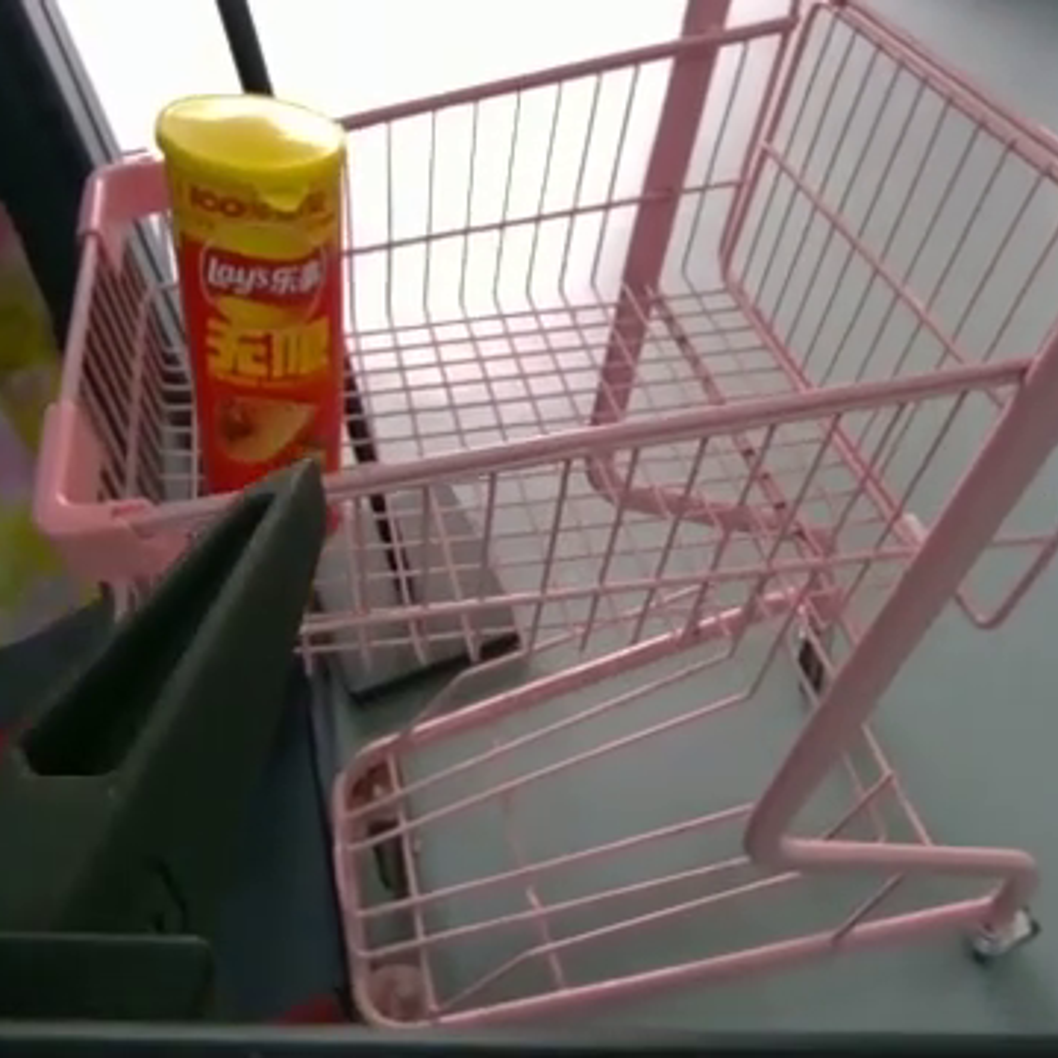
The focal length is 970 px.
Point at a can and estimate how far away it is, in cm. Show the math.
Location: (251, 148)
Endpoints: (180, 298), (338, 278)
Apparent size = √((338 - 180)² + (298 - 278)²) = 159 px
True size ≈ 6.3 cm
Depth = focal length × true size / apparent size = 970 × 6.3 / 159 = 38.4 cm
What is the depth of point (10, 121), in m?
0.58
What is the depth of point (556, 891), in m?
0.96
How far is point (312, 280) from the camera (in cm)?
39.2
